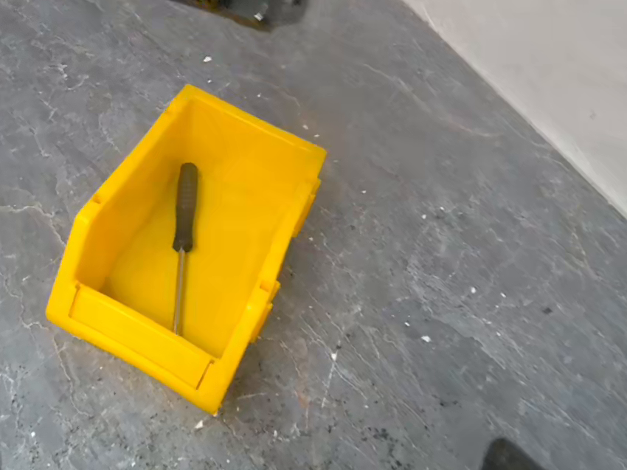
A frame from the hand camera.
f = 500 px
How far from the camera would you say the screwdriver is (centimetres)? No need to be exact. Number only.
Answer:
42
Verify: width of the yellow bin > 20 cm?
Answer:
No.
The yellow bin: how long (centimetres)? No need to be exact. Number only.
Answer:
18
